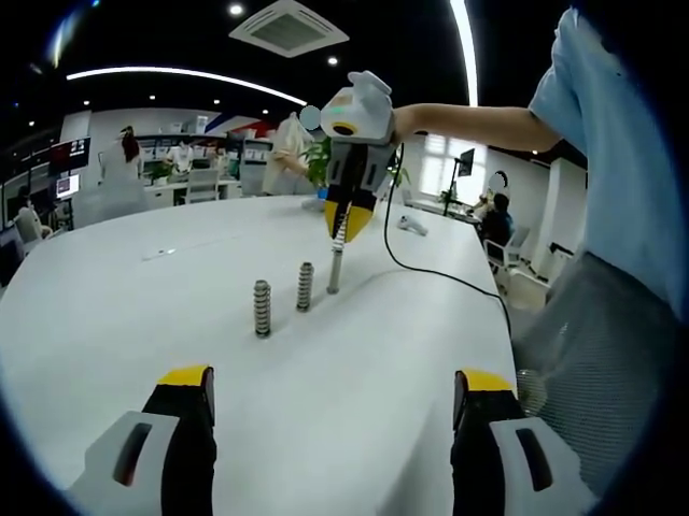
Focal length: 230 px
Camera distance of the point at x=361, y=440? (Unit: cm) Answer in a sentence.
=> The point at x=361, y=440 lies at roughly 12.1 cm from the camera.
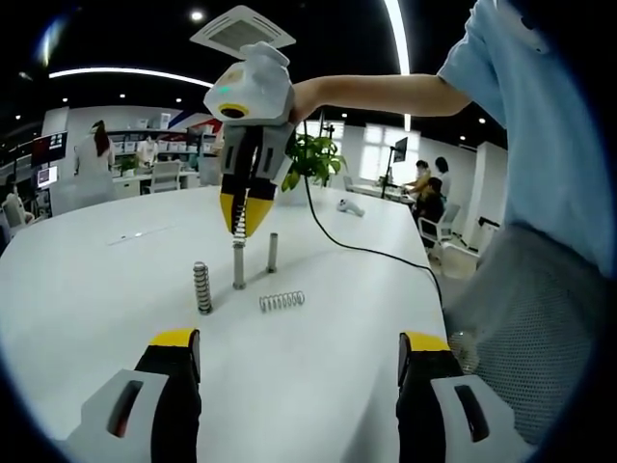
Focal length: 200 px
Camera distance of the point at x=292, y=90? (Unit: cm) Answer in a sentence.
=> The point at x=292, y=90 lies at roughly 16.3 cm from the camera.
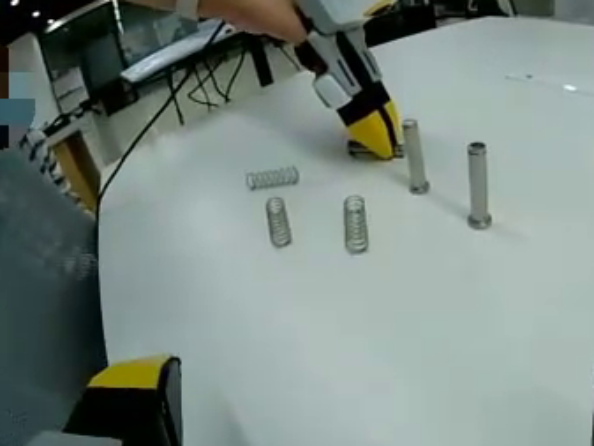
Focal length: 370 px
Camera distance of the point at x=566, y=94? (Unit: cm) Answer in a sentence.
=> The point at x=566, y=94 lies at roughly 35.5 cm from the camera.
